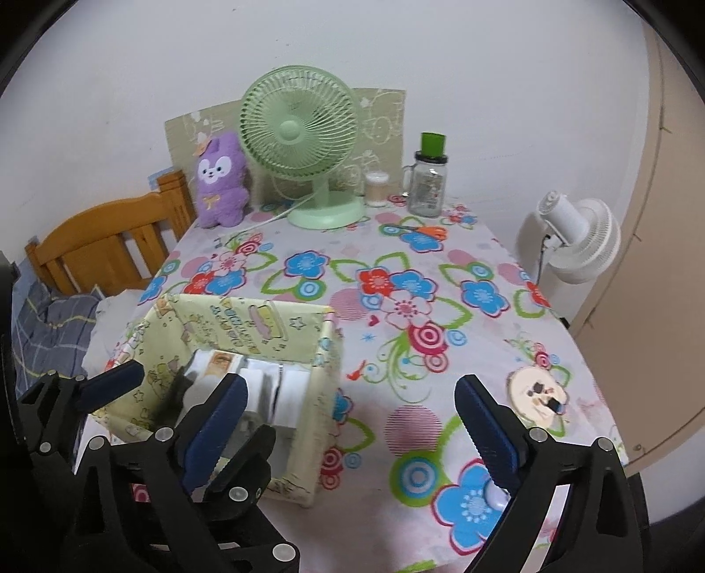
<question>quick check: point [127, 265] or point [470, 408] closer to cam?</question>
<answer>Point [470, 408]</answer>
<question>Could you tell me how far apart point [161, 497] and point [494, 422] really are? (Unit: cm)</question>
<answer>10.1 cm</answer>
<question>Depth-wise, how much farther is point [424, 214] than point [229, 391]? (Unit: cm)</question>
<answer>47.0 cm</answer>
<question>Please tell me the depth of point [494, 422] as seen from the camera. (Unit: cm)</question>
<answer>7.6 cm</answer>
